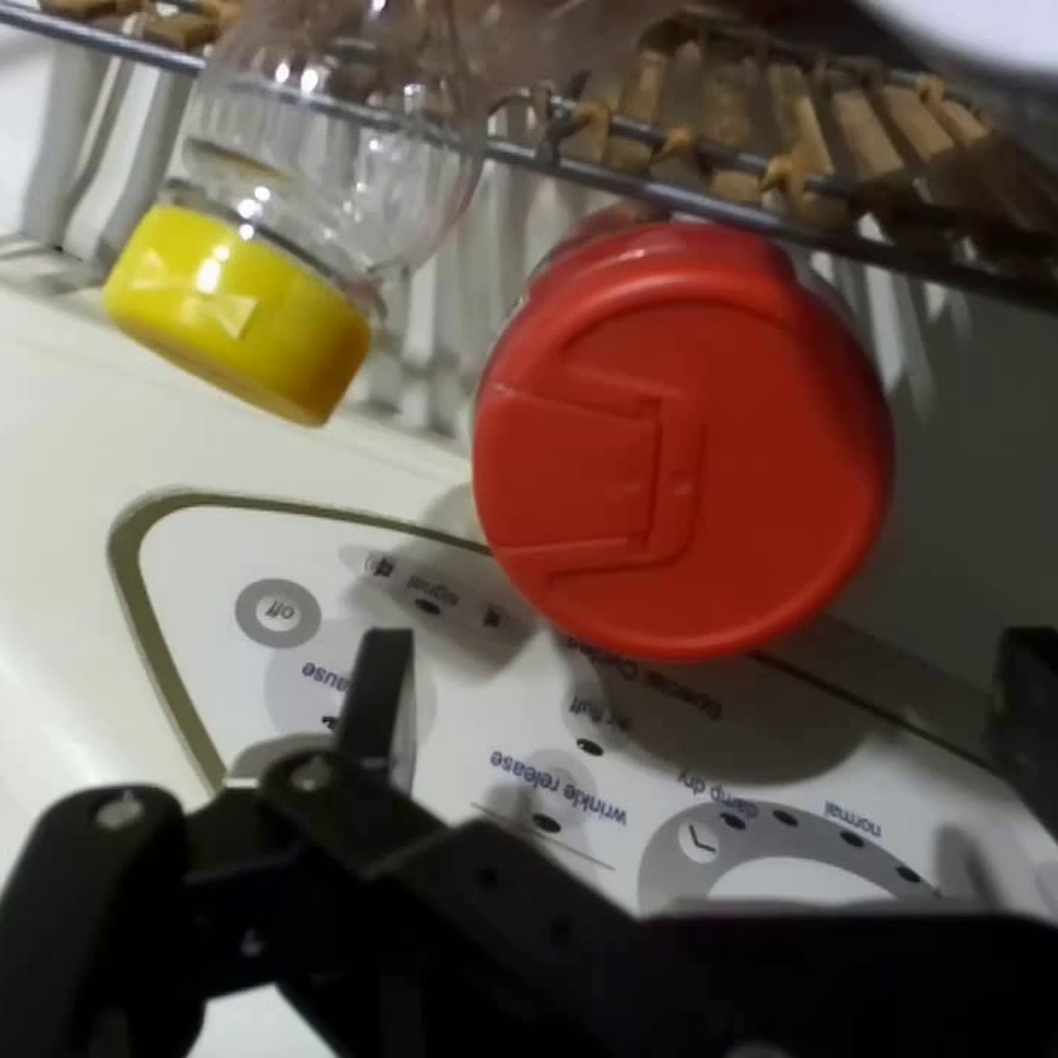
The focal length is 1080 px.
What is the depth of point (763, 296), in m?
0.153
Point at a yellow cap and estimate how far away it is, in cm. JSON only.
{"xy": [213, 296], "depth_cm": 13.6}
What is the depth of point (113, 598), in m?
0.219
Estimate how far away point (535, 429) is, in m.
0.162
